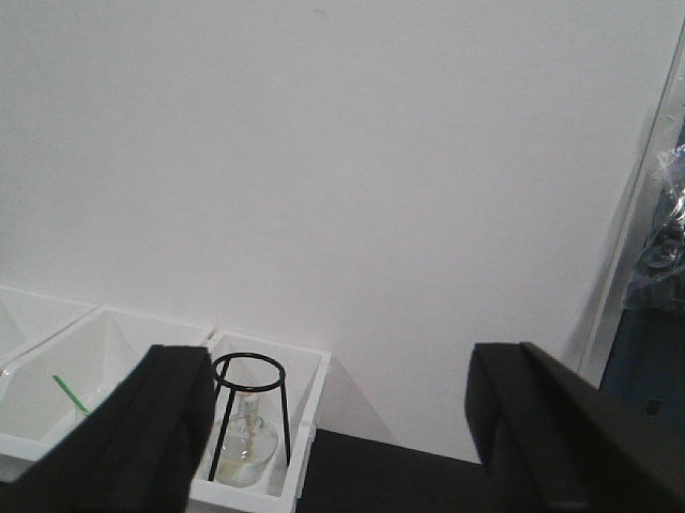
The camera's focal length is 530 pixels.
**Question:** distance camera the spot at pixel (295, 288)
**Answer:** approximately 27 inches

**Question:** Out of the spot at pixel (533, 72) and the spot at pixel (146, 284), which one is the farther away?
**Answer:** the spot at pixel (146, 284)

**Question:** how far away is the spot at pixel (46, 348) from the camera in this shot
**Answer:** approximately 23 inches

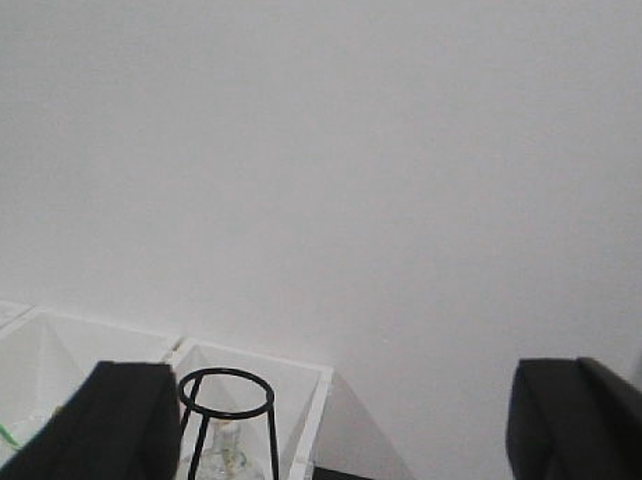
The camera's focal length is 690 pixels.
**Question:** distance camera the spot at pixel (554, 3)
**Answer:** approximately 24 inches

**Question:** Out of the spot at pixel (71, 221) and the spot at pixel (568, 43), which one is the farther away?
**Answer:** the spot at pixel (71, 221)

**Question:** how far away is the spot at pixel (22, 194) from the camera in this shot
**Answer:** approximately 28 inches

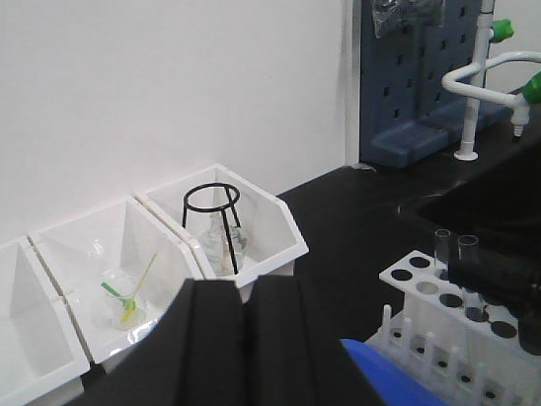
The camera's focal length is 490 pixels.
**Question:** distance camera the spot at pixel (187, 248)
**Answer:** approximately 24 inches

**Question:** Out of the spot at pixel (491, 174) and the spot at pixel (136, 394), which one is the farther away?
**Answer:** the spot at pixel (491, 174)

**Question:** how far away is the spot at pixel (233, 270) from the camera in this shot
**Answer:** approximately 27 inches

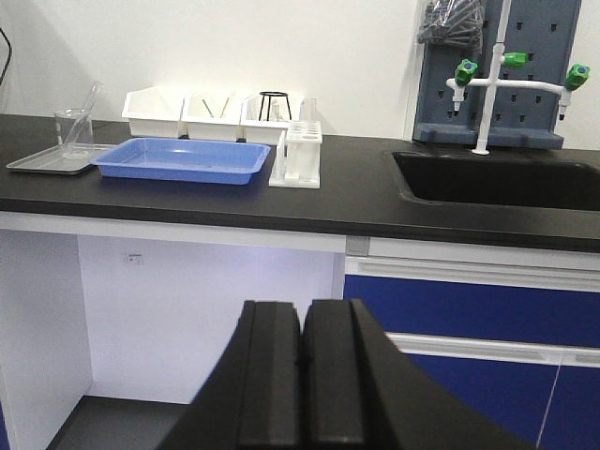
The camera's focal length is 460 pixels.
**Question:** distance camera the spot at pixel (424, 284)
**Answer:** approximately 31 inches

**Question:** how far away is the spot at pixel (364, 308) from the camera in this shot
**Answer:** approximately 4 inches

